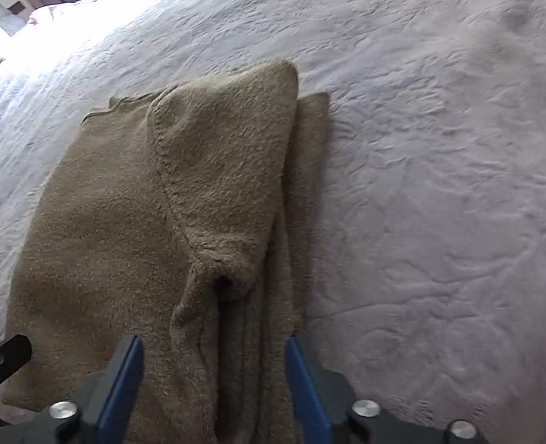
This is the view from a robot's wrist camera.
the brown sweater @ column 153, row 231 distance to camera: 16 centimetres
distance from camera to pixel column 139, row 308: 14 centimetres
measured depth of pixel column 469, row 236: 14 centimetres
